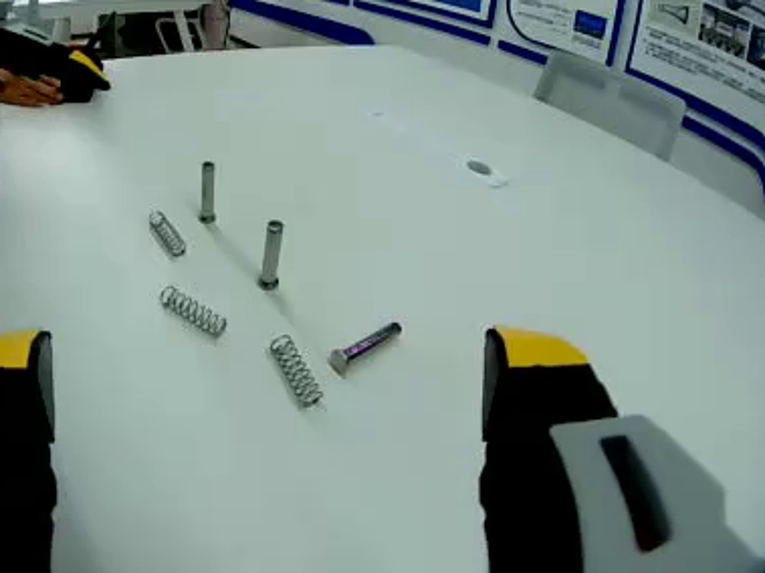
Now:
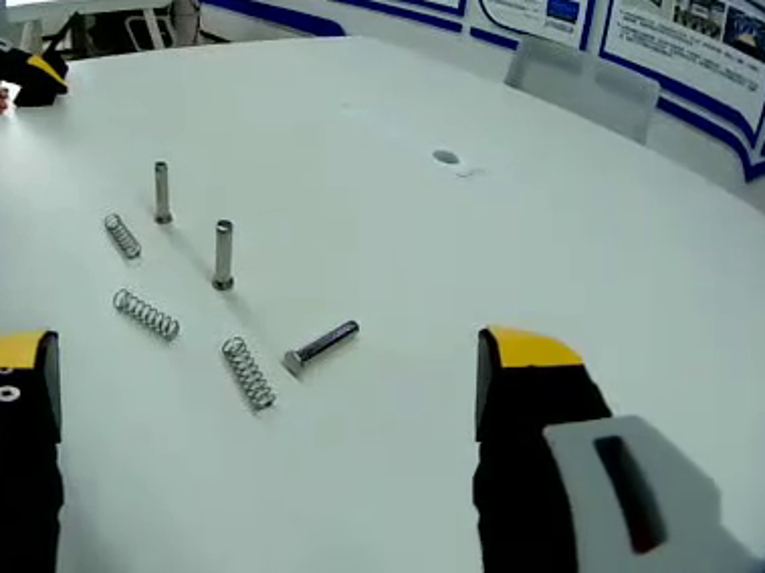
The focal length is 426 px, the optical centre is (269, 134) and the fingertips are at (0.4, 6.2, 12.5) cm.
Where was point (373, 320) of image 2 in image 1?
[412, 319]
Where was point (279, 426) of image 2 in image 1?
[324, 424]
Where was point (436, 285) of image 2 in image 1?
[470, 289]
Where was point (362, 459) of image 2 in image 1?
[404, 455]
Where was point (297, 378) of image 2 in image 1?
[342, 376]
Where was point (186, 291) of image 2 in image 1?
[232, 289]
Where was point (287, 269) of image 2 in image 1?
[330, 270]
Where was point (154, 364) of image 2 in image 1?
[198, 360]
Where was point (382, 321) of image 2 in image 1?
[421, 320]
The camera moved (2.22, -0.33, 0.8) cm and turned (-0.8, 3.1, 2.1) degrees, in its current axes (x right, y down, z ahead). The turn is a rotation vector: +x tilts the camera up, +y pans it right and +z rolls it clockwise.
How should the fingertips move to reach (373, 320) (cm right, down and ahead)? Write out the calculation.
In image 1: (412, 319)
Lens distortion: too large to triangulate
Estimated depth ≈ 29.0 cm
Right of the camera ≈ 7.7 cm
Down from the camera ≈ 14.0 cm
From the fingertips = (right, down, depth) - fingertips = (7.7, 14.0, 29.0) - (0.4, 6.2, 12.5) = (7.3, 7.8, 16.5) cm
Would the fingertips close on that exact spot? no
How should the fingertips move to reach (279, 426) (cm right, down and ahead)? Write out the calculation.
In image 1: (324, 424)
Lens distortion: too large to triangulate
Estimated depth ≈ 20.6 cm
Right of the camera ≈ 0.6 cm
Down from the camera ≈ 17.1 cm
From the fingertips = (right, down, depth) - fingertips = (0.6, 17.1, 20.6) - (0.4, 6.2, 12.5) = (0.2, 10.9, 8.1) cm
Would the fingertips close on that exact spot? no
